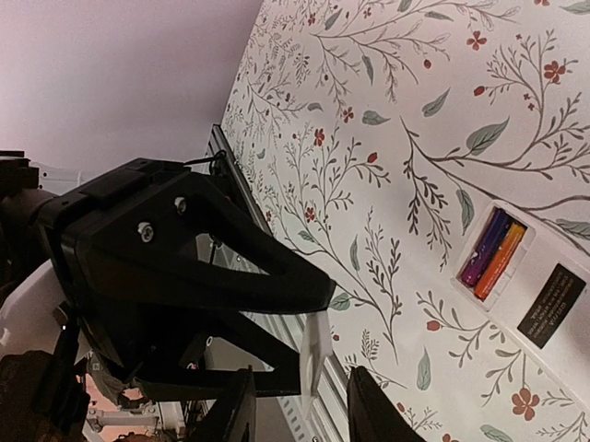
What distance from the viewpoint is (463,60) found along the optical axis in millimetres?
165

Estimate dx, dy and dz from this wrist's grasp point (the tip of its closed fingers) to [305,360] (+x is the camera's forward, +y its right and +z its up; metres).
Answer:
(0.015, 0.002, 0.001)

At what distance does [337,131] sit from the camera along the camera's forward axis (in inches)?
11.00

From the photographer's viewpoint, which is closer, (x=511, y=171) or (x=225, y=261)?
(x=511, y=171)

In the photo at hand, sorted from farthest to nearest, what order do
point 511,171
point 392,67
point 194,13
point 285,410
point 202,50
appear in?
point 202,50 → point 194,13 → point 285,410 → point 392,67 → point 511,171

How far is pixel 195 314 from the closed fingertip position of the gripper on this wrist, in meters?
0.082

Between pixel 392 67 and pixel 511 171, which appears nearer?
pixel 511 171

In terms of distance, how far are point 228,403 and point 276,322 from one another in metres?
0.294

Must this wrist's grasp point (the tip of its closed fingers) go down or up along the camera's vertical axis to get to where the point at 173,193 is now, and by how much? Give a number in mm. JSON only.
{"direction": "up", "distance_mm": 63}

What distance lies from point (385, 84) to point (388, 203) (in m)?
0.095

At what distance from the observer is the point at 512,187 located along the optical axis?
141 mm

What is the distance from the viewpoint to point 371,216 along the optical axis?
23.6cm

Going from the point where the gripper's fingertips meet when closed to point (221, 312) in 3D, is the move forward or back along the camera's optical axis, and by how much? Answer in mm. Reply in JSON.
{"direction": "forward", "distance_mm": 64}

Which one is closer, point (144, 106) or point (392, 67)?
point (392, 67)

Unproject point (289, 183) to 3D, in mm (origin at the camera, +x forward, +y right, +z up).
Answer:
(351, -8, 40)

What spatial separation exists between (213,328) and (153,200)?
8.1 cm

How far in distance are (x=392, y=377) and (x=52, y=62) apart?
0.724 metres

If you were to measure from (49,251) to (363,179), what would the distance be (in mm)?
218

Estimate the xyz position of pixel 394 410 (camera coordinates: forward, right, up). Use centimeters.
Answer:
(6.5, 2.4, -4.7)

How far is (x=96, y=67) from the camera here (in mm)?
480

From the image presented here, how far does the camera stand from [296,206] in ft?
1.101

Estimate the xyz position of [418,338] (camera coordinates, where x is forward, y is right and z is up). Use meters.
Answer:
(0.189, 0.081, -0.079)

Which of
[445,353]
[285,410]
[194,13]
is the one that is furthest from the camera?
[194,13]

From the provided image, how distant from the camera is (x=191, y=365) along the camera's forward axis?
139 mm

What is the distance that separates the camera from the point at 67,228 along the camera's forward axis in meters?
0.086

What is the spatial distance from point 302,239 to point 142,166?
8.42 inches

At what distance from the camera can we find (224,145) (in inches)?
22.27
